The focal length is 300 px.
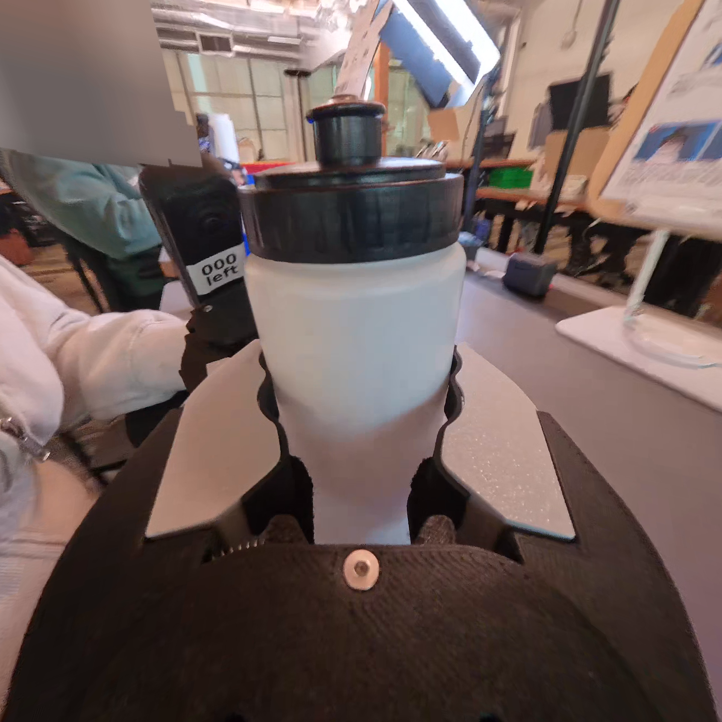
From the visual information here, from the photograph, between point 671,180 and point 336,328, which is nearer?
point 336,328

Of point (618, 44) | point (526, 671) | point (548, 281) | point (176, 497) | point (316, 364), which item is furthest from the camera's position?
point (618, 44)

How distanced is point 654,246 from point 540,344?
0.182 metres

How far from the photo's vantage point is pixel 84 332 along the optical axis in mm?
279

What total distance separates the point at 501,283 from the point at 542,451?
23.94 inches

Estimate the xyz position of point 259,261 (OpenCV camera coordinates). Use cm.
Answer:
(-2.8, -2.7, 8.3)

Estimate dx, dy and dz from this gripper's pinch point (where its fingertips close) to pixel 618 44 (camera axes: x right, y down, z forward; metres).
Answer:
(2.928, -3.584, 3.294)

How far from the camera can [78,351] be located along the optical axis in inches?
10.78

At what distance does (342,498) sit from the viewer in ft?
0.397

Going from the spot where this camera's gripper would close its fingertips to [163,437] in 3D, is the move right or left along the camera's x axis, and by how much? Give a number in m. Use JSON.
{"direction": "left", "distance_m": 0.049}

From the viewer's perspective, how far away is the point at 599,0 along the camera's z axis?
3.524 metres

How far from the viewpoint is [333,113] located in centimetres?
7.3

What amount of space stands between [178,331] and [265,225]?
247mm

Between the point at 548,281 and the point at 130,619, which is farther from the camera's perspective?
the point at 548,281

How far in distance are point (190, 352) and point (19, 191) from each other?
78.7cm

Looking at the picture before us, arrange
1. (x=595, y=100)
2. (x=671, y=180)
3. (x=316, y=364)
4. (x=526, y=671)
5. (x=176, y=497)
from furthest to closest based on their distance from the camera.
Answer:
(x=595, y=100) > (x=671, y=180) > (x=316, y=364) > (x=176, y=497) > (x=526, y=671)

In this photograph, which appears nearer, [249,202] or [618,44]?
[249,202]

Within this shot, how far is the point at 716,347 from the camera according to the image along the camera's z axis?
395 mm

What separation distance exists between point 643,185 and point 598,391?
25.4 centimetres

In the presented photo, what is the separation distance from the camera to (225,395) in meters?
0.093

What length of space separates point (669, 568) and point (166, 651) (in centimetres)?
28.8

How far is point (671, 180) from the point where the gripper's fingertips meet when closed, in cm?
44.3

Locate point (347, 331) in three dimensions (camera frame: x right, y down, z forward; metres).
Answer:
(-0.004, -0.008, 0.079)

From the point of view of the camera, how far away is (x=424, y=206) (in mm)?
71

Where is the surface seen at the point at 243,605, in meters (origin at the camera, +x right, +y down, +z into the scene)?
(-0.018, 0.037, 0.046)

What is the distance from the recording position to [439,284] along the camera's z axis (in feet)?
0.260

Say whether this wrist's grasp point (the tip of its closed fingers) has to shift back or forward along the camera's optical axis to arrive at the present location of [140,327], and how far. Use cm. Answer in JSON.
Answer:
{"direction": "forward", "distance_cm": 13.2}
